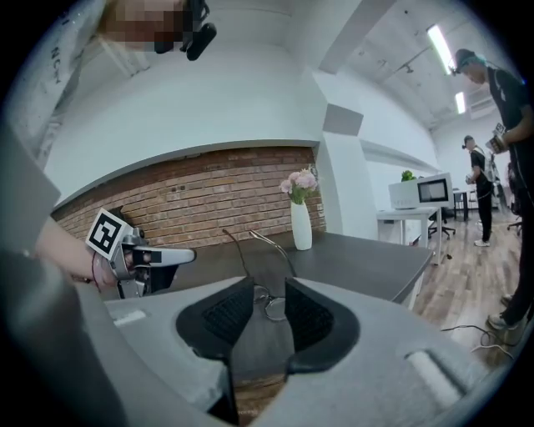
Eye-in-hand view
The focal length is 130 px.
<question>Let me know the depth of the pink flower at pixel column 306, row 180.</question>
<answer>Roughly 399 mm from the viewpoint.</answer>
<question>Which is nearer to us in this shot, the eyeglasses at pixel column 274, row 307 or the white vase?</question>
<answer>The eyeglasses, it seems.</answer>
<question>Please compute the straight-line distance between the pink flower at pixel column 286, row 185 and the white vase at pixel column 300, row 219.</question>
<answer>About 141 mm apart.</answer>
